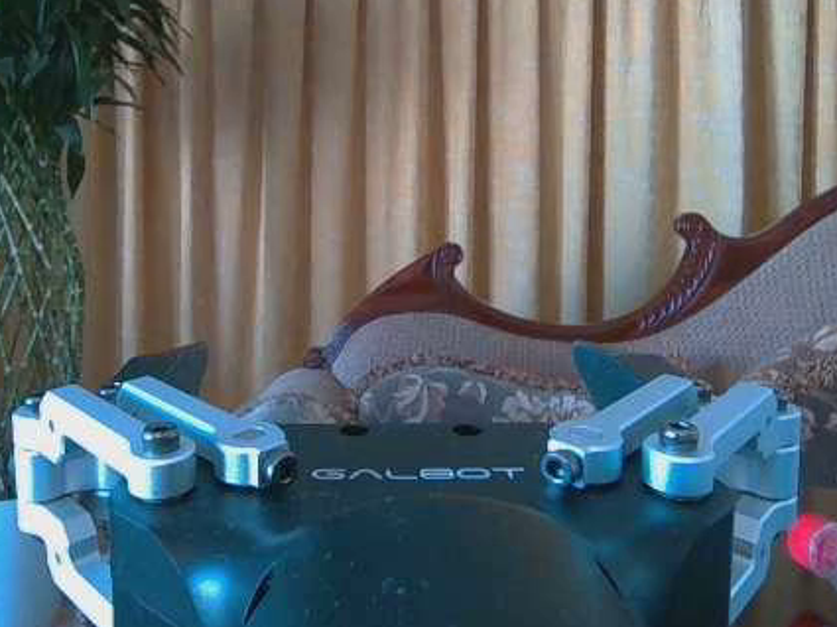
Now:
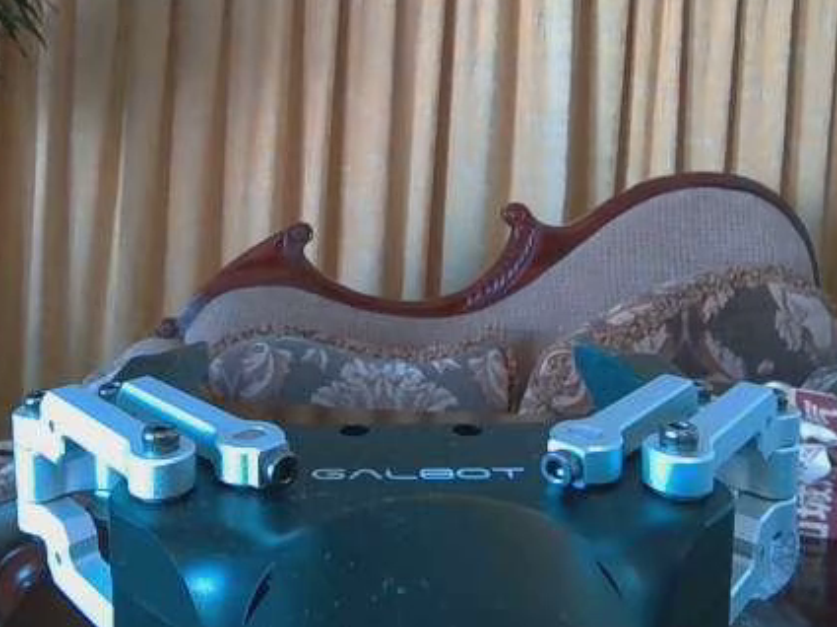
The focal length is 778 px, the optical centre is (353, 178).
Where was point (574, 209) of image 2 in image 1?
[755, 218]
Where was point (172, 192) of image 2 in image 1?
[314, 215]
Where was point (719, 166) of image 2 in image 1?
out of view
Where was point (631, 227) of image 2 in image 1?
[833, 235]
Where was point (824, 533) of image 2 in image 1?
out of view
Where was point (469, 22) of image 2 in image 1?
[622, 17]
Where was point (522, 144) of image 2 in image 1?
[690, 147]
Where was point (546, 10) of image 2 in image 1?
out of view
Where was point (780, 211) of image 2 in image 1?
out of view
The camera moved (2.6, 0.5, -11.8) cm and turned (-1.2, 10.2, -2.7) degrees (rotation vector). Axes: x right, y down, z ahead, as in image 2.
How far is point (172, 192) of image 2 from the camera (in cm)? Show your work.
Match in image 1: (314, 215)
Lens distortion: small
With the camera's turn undone = (314, 215) rotated by (1.2, -10.2, 2.7) degrees = (171, 194)
Disparity in y = 194 − 192 = 2 px, too small to triangulate
Depth ≈ 250.8 cm
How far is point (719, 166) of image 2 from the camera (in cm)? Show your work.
Match in image 1: out of view, so can't triangulate
Depth ≈ 257.7 cm
